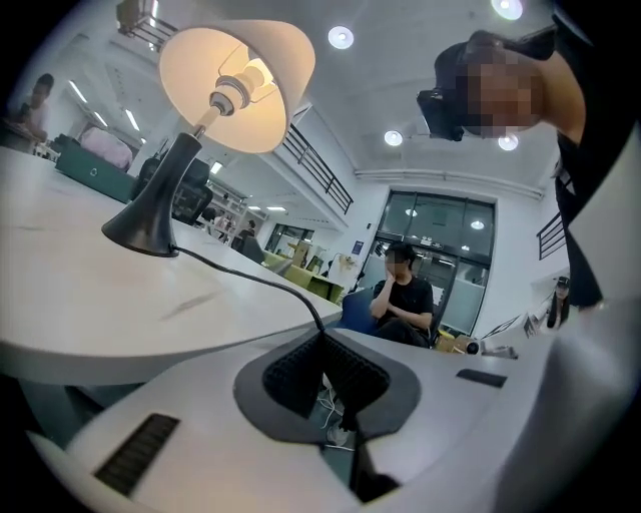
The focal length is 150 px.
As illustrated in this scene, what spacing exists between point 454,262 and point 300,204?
460.9cm

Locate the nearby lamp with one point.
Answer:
(234, 74)

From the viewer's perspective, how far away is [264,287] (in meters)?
0.199

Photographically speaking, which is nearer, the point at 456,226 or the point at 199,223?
the point at 199,223

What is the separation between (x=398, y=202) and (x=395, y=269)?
4.656 m

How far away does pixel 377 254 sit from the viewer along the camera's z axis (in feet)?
14.982

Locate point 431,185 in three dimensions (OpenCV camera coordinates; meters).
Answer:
(3.409, -2.165, 3.773)

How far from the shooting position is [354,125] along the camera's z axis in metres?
3.835

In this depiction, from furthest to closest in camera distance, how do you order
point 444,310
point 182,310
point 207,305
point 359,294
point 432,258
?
point 432,258 → point 444,310 → point 359,294 → point 207,305 → point 182,310

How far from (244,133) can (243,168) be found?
410.1 centimetres

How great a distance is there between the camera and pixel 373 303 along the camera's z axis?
3.258ft

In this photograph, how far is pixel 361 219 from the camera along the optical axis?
4944mm

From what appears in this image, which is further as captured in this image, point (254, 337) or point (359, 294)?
point (359, 294)

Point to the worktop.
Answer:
(80, 291)

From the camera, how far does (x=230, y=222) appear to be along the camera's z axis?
2.782 metres

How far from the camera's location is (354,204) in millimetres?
5267

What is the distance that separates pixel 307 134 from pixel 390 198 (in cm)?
338.7

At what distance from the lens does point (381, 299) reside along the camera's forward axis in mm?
965

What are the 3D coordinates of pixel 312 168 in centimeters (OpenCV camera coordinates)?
(-19.3, -242.2, 382.9)
